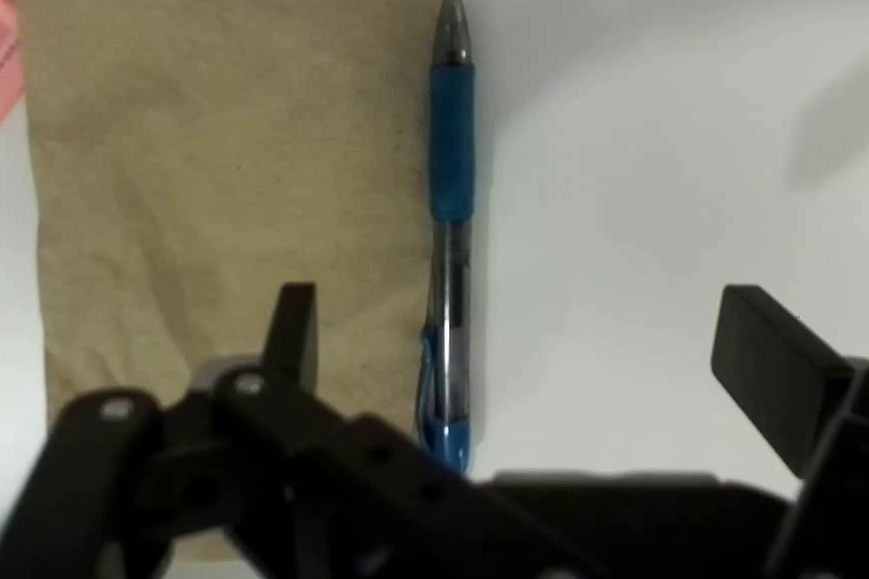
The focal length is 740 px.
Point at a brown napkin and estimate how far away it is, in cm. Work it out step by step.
Pixel: (228, 105)
Edges: (37, 189), (425, 205)
Apparent size = sqrt((425 - 37)**2 + (205 - 189)**2) = 388 px
Real size ~ 9.8 cm
Distance from the camera = focal length * real size / apparent size = 740 * 9.8 / 388 = 18.7 cm
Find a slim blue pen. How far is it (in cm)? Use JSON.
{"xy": [443, 364], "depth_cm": 19.4}
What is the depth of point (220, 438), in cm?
11.2
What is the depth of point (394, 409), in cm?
19.6
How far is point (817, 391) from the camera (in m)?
0.125
